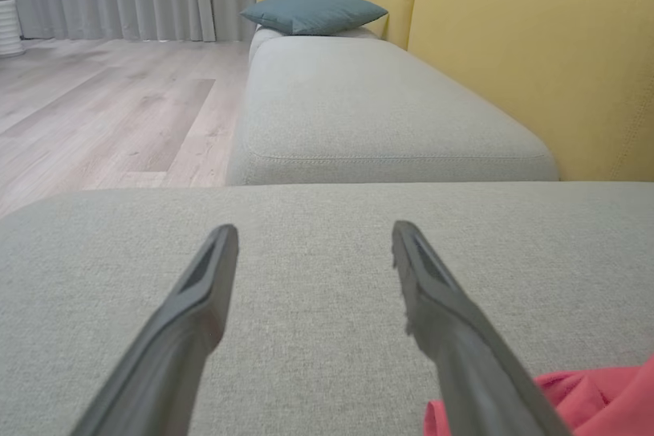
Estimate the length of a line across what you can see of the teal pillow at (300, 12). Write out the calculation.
Actual size: about 64.6 cm
Endpoints: (241, 12), (387, 12)
Size in pixels = 387 - 241 = 146 px
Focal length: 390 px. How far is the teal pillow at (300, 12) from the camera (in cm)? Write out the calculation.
Distance from the camera = focal length * actual size / size in pixels = 390 * 64.6 / 146 = 172.6 cm
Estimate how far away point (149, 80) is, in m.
2.231
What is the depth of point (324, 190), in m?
0.441
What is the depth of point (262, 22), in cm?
169.9
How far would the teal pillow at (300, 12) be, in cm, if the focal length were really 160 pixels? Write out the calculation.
Distance from the camera = focal length * actual size / size in pixels = 160 * 64.6 / 146 = 70.8 cm
